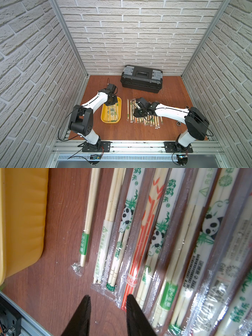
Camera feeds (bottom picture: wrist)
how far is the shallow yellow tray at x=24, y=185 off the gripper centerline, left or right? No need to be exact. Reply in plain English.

I need to move sideways to line up with the shallow yellow tray at x=24, y=185, and the move is 99 mm to the left.

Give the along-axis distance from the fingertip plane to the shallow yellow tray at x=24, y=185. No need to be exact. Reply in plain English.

Along the tool axis, the shallow yellow tray at x=24, y=185 sits beyond the tool tip by 80 mm.

